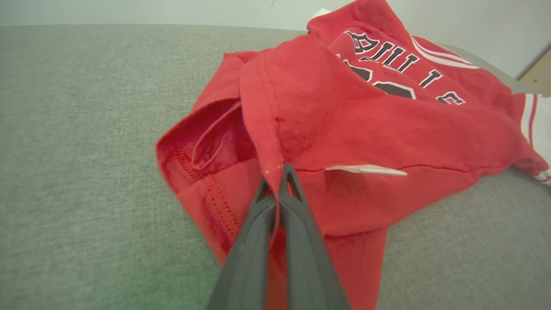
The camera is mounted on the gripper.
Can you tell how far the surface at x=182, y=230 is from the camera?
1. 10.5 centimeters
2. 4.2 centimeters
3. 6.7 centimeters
1
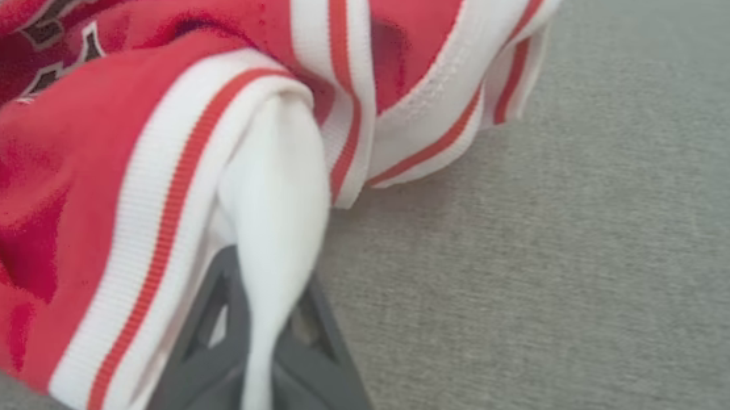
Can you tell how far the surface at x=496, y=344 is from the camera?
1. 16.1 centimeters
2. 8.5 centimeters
1
